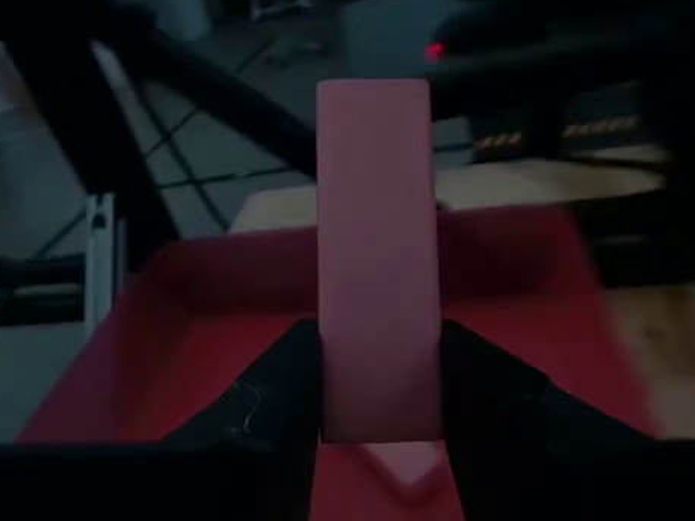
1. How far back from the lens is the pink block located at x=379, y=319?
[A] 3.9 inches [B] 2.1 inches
[A] 3.9 inches
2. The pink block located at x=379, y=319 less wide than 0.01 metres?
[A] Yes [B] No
[B] No
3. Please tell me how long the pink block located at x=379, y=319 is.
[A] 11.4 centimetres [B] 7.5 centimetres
[B] 7.5 centimetres
